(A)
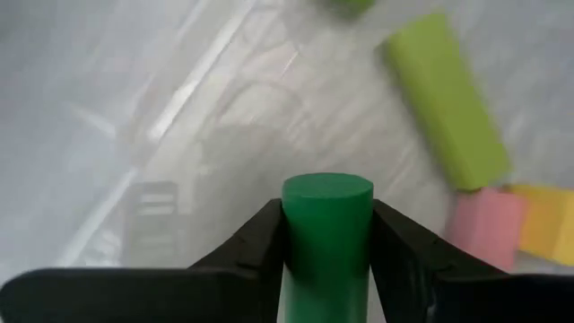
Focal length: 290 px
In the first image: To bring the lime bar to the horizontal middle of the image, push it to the left.
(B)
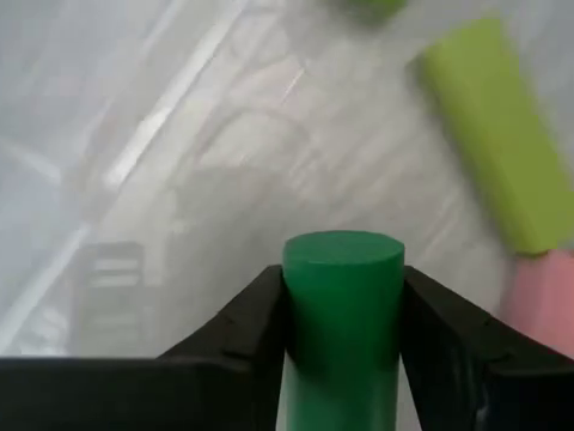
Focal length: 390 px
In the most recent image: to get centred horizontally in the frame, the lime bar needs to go left.
